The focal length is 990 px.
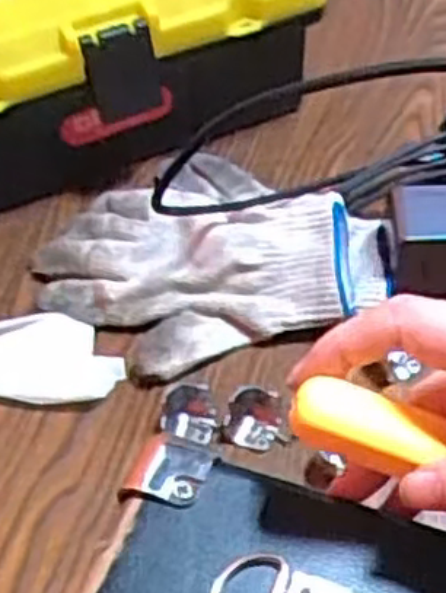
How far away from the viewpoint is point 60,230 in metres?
0.653

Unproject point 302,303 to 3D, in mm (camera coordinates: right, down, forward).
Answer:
(48, 5, 603)

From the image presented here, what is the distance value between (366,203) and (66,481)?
272 millimetres

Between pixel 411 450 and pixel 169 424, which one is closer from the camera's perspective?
pixel 411 450

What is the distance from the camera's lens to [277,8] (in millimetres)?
646

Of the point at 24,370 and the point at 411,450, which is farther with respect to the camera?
the point at 24,370

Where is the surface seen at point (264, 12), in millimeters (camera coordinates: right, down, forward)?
(27, -175, 645)

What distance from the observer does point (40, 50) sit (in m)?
0.613

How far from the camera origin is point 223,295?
23.97 inches

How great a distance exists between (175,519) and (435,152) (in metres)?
0.427

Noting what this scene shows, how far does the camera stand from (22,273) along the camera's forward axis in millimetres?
642

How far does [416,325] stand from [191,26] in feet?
1.357

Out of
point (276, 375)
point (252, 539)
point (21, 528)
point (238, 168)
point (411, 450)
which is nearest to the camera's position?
point (411, 450)

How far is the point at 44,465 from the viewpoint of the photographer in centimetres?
56.1

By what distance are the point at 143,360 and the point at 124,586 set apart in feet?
0.994

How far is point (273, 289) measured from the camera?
61.0cm

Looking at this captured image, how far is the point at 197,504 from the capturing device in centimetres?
30.5

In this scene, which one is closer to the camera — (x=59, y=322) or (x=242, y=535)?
(x=242, y=535)

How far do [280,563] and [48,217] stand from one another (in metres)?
0.419

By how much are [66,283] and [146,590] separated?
355 mm

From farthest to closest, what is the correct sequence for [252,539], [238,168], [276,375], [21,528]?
[238,168] > [276,375] > [21,528] > [252,539]

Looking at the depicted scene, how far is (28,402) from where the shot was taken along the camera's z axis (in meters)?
0.582

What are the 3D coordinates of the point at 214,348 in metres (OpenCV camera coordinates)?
(-0.005, 0.032, 0.595)
